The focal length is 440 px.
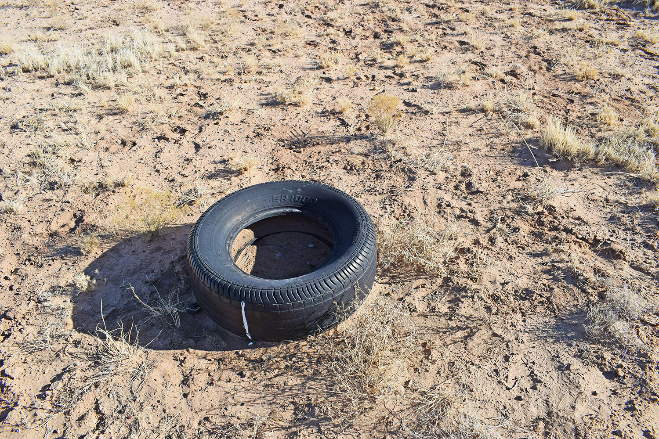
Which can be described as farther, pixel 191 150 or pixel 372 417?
pixel 191 150

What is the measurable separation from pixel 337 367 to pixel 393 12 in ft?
28.1

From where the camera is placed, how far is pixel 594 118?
21.2ft

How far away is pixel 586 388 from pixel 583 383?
0.13 ft

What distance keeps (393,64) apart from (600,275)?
17.2ft

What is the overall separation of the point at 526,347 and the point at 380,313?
4.17ft

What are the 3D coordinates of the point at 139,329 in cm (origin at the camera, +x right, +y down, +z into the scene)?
(-174, 100, 399)

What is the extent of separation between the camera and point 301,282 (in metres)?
3.52

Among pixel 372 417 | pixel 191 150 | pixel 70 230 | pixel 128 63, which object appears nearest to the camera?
pixel 372 417

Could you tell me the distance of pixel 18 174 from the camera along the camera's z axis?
5.77 metres

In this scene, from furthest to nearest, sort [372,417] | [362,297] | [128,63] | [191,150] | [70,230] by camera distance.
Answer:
[128,63], [191,150], [70,230], [362,297], [372,417]

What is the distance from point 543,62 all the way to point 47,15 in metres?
10.9

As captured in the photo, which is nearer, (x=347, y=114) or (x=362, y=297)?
(x=362, y=297)

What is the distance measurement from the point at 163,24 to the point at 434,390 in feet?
30.9

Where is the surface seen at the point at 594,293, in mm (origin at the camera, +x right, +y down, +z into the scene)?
(2502, 700, 4125)

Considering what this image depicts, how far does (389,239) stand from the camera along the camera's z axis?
458 centimetres

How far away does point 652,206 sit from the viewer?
5020 mm

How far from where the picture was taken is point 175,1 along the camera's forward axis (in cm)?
1056

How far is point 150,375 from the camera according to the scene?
3.60 metres

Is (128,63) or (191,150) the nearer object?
(191,150)

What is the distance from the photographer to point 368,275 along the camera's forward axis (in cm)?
386

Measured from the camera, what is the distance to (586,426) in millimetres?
3184

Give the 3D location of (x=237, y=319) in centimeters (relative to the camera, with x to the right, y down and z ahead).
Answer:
(-76, 83, 360)
